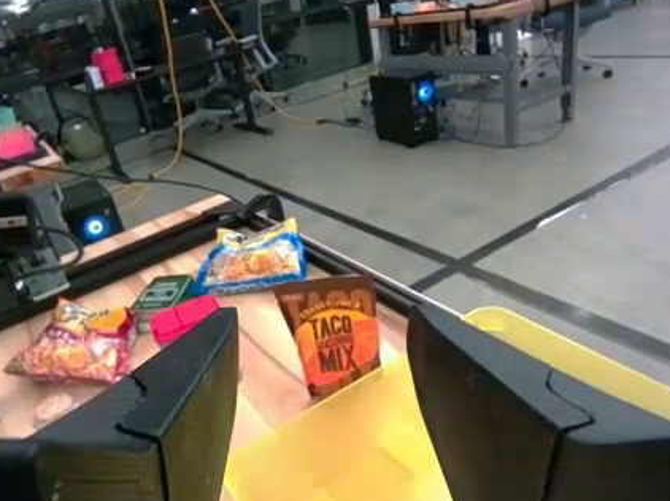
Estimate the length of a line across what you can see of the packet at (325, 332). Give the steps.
Actual size ≈ 6.9 cm
Endpoints: (295, 343), (374, 315)
Apparent size = √((374 − 295)² + (343 − 315)²) = 84 px
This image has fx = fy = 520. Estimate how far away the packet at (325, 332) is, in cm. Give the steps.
Distance = focal length × actual size / apparent size = 520 × 6.9 / 84 = 42.7 cm
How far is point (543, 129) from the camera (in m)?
3.406
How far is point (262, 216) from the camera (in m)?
0.821
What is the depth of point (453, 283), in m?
2.093
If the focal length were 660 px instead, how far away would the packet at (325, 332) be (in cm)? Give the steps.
Distance = focal length × actual size / apparent size = 660 × 6.9 / 84 = 54.2 cm
